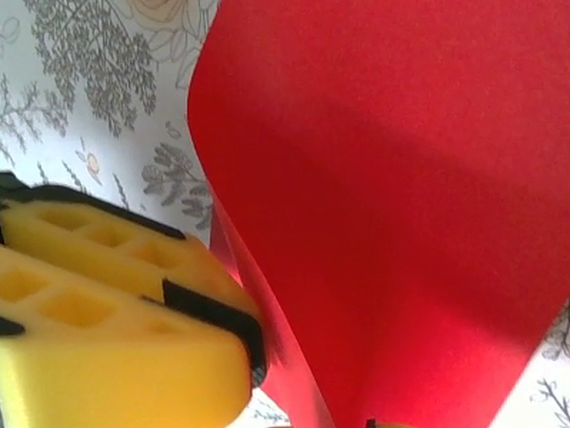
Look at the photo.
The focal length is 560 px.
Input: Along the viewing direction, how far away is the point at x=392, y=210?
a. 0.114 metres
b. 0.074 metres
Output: a. 0.114 metres
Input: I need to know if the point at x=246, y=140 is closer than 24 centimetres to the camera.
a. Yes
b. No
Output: a. Yes
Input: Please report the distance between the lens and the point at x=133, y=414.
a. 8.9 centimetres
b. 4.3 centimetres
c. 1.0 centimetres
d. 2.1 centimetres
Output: a. 8.9 centimetres
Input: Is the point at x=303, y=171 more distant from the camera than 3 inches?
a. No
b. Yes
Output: b. Yes
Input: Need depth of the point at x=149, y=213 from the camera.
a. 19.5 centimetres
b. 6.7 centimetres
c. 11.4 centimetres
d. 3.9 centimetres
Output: a. 19.5 centimetres
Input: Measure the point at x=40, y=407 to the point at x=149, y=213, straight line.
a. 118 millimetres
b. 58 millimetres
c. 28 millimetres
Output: a. 118 millimetres
